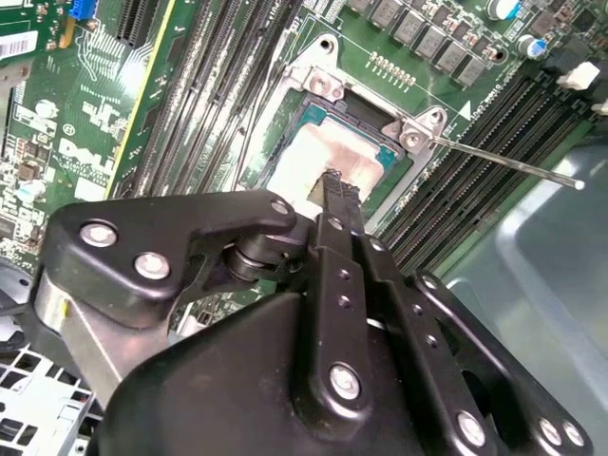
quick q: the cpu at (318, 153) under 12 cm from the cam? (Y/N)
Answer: N.
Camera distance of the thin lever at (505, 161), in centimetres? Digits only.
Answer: 12.3
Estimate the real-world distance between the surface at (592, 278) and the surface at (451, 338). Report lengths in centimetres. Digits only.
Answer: 7.7
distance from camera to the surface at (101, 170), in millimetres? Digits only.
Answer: 180
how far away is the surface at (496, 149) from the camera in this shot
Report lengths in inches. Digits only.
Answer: 6.6
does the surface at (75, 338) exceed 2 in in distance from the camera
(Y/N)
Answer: Y.
